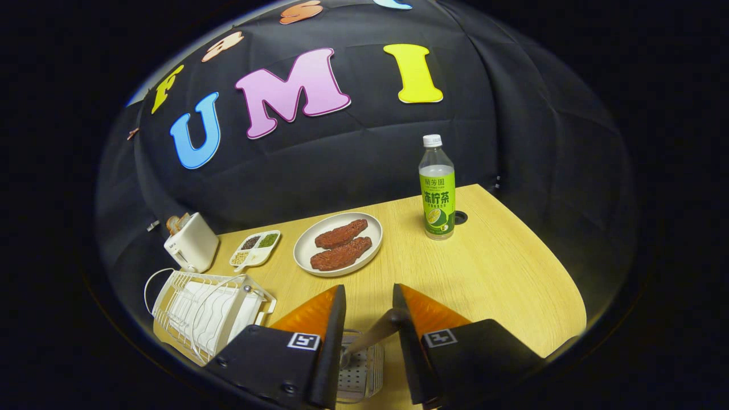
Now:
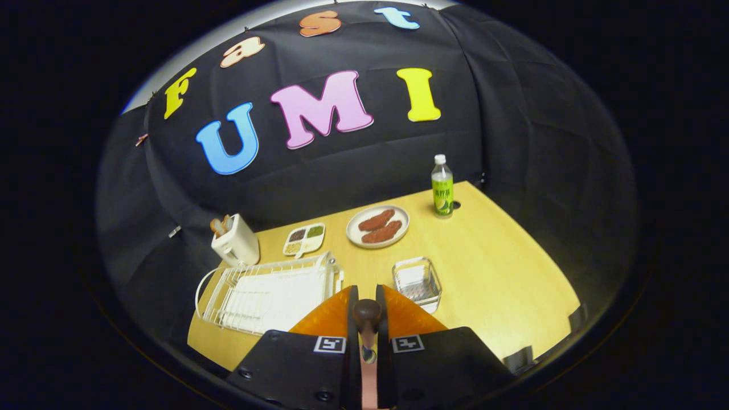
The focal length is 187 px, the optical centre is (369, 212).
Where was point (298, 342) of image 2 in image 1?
on the gripper
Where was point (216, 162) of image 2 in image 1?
[183, 155]
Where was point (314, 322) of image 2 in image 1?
on the gripper
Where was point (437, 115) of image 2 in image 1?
[438, 97]
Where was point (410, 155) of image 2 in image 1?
[403, 147]
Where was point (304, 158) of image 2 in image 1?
[267, 150]
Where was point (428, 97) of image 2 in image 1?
[425, 75]
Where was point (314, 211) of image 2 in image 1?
[279, 215]
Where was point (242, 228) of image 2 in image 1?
[197, 228]
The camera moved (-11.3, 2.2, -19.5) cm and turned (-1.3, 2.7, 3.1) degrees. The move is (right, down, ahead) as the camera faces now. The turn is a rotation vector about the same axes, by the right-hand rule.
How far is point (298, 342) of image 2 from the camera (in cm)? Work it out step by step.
In image 1: it moves with the camera, so can't triangulate
Depth ≈ 5.9 cm
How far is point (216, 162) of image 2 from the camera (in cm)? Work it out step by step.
In image 1: (183, 155)
Lens distortion: too large to triangulate
Depth ≈ 59.8 cm
